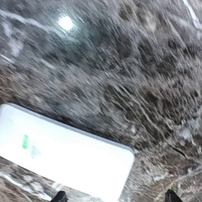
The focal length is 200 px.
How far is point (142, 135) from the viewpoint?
7.46 inches

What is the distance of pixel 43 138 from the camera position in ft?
0.602

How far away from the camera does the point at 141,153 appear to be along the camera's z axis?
0.190m

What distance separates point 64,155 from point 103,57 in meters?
0.098

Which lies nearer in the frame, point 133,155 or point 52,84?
point 133,155

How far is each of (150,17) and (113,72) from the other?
0.067m

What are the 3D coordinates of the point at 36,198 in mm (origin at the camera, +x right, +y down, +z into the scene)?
(-73, 108, 203)

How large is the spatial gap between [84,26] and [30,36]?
5.9cm

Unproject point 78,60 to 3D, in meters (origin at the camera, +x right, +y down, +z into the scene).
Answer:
(-0.022, -0.039, 0.195)

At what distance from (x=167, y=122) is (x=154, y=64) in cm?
5.7

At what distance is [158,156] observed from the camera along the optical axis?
188 millimetres

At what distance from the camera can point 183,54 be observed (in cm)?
18.3

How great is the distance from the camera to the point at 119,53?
0.624 ft

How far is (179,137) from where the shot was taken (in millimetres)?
185

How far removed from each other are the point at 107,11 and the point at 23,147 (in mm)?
156

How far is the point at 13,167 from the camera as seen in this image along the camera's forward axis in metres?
0.205

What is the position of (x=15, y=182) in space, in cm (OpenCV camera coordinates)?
(-9.7, 9.2, 20.6)

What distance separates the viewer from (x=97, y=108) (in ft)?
0.635

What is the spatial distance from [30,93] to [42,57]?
39mm
